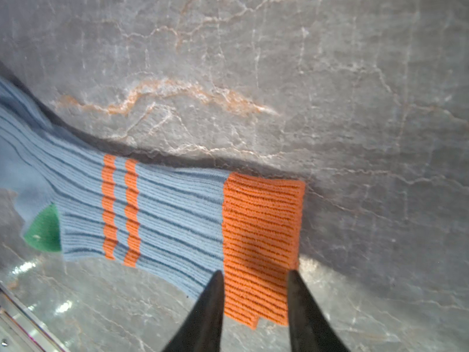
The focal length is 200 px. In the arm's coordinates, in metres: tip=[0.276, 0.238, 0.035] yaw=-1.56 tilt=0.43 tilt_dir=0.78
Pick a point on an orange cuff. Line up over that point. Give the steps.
Orange cuff: pixel (260, 219)
Going straight down, the gripper lands at: (261, 269)
Offset right in the picture ≈ -0.002 m
Offset up in the picture ≈ 0.025 m
Picture right, in the arm's axes = (cos(yaw), sin(yaw)) = (cos(-1.56), sin(-1.56)) = (0.011, -1.000)
Picture up, in the arm's axes = (-sin(yaw), cos(yaw)) = (1.000, 0.011)
Move = offset right × picture right + offset up × picture up = -0.002 × (0.011, -1.000) + 0.025 × (1.000, 0.011) = (0.025, 0.002) m
New position = tip + move = (0.276, 0.238) + (0.025, 0.002) = (0.301, 0.240) m
Length of the move = √(0.025² + 0.002²) = 0.025 m
Lined up already (within 0.02 m)? 0.025 ≥ 0.02, so no
